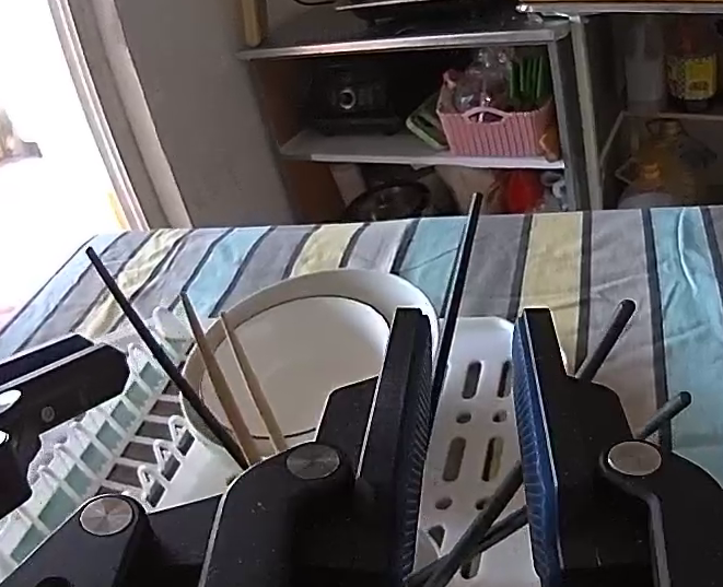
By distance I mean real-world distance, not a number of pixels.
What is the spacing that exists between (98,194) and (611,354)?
54.02 inches

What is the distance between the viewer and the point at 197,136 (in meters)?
1.380

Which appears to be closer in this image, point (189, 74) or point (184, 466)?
point (184, 466)

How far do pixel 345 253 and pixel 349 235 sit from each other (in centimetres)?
2.6

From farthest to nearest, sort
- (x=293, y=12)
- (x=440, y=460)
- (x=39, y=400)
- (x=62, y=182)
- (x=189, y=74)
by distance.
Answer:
(x=62, y=182) → (x=293, y=12) → (x=189, y=74) → (x=440, y=460) → (x=39, y=400)

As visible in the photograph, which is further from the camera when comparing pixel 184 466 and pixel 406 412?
pixel 184 466

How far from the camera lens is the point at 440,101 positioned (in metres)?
1.313

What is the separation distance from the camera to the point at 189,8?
127.6 centimetres

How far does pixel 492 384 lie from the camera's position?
0.425 metres

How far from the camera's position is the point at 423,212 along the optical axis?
1.586 m

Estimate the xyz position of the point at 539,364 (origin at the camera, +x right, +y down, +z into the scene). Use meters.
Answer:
(0.028, 0.012, 0.105)

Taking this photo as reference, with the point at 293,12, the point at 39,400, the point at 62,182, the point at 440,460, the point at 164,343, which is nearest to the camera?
the point at 39,400

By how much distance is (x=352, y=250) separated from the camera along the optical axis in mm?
602

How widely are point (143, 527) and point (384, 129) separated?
4.740 ft

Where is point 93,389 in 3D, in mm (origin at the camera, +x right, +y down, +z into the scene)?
(-90, 35, 214)

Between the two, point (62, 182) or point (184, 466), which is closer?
point (184, 466)

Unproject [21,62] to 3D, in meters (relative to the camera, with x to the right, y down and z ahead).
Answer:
(-1.691, -1.013, 2.835)

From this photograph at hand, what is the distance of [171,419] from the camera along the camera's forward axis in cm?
47.1

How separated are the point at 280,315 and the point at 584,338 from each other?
204 mm

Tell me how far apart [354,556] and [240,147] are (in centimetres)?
148.1

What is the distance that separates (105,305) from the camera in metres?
0.635

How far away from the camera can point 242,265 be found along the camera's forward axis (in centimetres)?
63.3

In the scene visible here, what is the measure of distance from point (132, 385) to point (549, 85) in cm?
96.7
